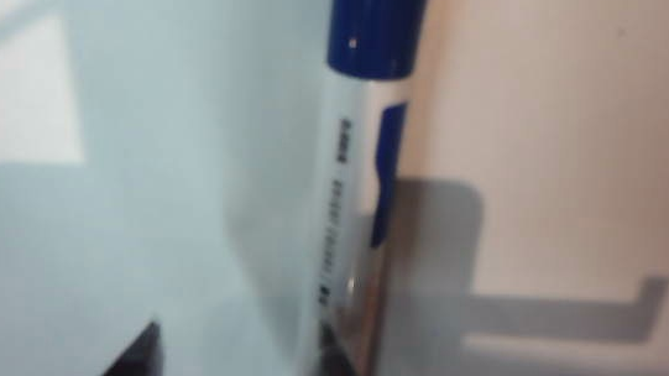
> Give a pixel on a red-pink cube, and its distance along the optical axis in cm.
red-pink cube not visible
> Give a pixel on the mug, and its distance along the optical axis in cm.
mug not visible
